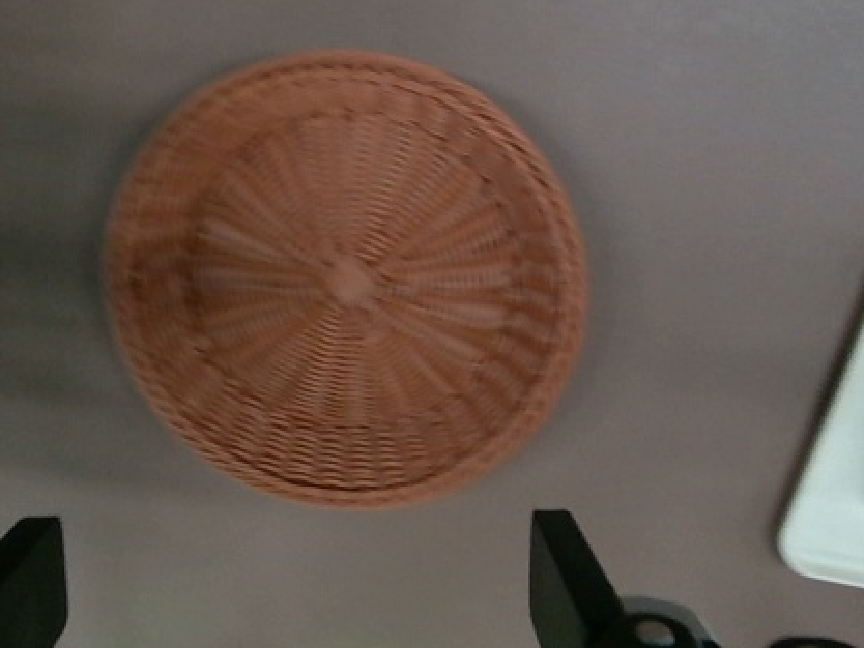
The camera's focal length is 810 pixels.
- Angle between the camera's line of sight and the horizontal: 69°
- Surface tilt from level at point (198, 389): 54°
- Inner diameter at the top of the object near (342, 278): 28 centimeters
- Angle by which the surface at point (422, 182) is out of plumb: 88°
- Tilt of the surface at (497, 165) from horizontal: 55°
